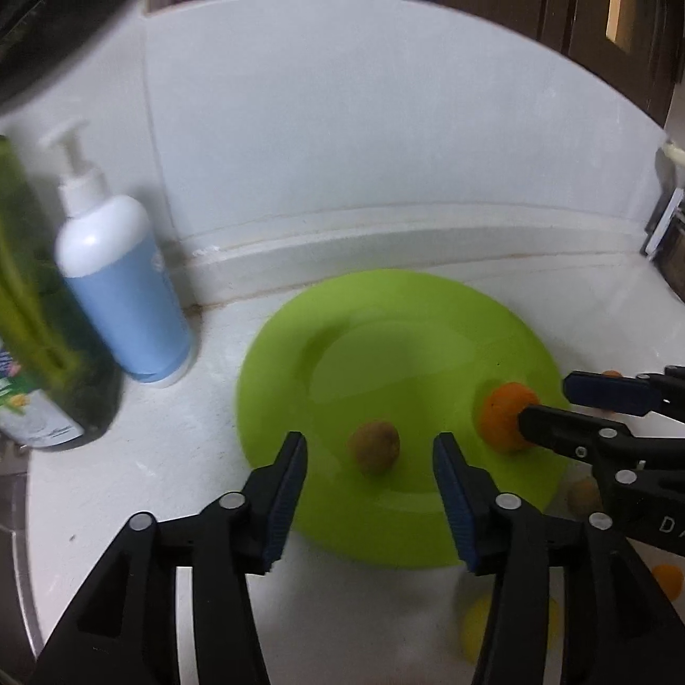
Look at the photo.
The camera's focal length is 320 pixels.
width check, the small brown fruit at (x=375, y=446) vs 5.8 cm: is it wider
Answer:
no
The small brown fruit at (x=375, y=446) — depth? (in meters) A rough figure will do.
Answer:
0.16
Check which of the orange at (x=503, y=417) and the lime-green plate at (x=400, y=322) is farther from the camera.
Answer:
lime-green plate
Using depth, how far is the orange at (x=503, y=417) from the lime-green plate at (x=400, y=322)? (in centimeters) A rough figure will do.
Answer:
11
